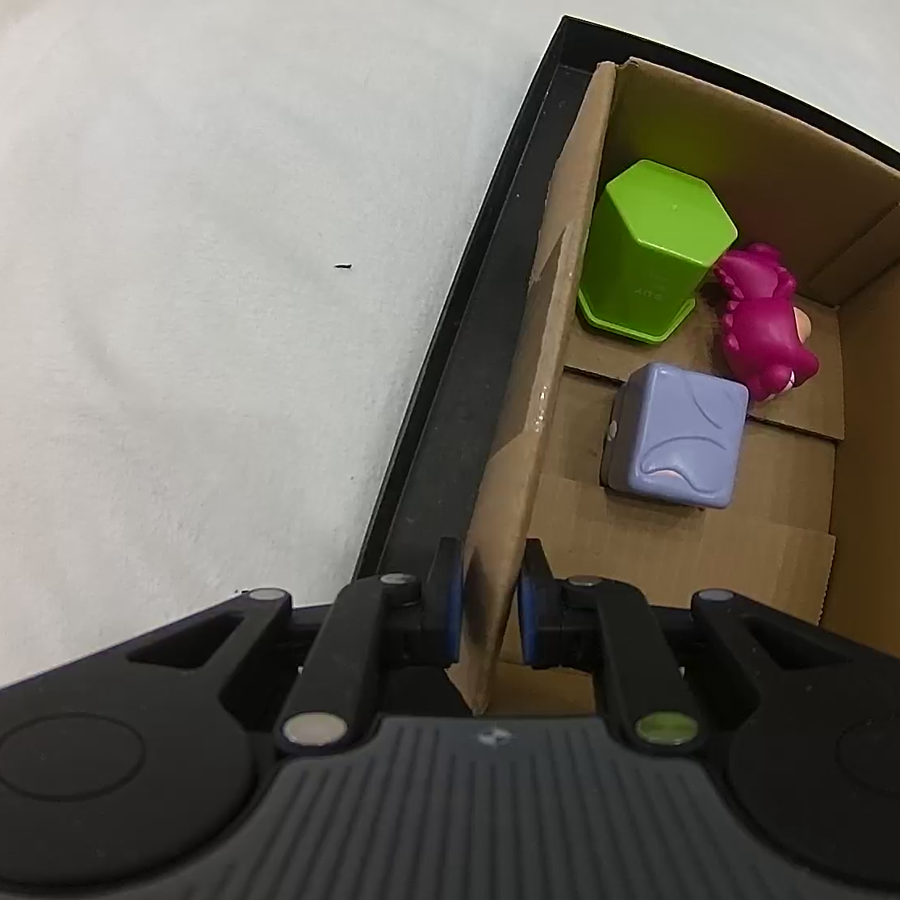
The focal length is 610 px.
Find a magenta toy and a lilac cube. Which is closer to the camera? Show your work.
Magenta toy: at (766, 323), depth: about 21.2 cm
Lilac cube: at (677, 436), depth: about 18.9 cm
Compare the depths: 18.9 < 21.2
Closer: lilac cube
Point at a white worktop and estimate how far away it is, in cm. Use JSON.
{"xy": [177, 194], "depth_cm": 25.2}
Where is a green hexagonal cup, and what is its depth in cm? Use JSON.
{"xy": [653, 250], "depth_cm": 19.3}
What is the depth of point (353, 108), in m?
0.276
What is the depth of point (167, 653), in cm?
7.6
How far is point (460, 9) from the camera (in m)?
0.311
